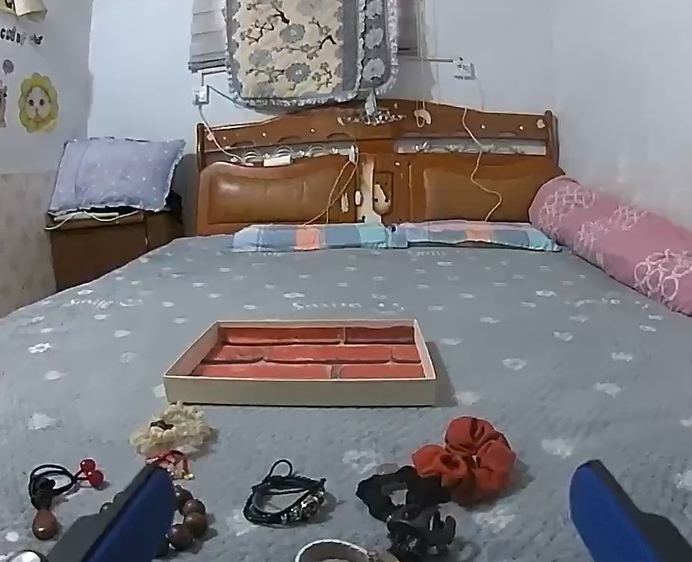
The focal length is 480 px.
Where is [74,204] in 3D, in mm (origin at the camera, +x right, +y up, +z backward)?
(-1326, 398, -2050)

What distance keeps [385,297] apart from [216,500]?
2.423ft

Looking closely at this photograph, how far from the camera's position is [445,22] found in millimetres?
2154

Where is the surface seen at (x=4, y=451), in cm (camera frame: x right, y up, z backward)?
(-38.2, -17.6, -40.4)

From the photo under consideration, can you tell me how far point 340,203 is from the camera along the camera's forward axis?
7.164ft

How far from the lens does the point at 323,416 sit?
520 millimetres

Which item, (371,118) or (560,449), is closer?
(560,449)

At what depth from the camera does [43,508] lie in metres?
0.320

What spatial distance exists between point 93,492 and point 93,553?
0.378 meters

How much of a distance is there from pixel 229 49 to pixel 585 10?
1696mm

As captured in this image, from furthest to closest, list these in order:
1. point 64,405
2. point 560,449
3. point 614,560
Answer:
1. point 64,405
2. point 560,449
3. point 614,560

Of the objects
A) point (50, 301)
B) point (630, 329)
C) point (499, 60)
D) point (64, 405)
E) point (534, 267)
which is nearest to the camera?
point (64, 405)

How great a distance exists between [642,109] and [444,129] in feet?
3.370

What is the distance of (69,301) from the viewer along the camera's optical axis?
1.076 metres

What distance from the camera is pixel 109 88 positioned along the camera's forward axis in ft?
7.646

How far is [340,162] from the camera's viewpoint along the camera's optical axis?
87.49 inches

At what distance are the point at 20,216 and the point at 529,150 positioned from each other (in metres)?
2.477

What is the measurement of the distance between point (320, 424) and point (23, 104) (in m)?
2.239

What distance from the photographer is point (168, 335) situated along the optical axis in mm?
815

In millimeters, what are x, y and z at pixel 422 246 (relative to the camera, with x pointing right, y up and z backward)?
(293, 133, -1827)

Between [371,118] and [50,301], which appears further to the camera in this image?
[371,118]

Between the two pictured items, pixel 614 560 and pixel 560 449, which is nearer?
pixel 614 560

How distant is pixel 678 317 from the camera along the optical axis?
32.69 inches
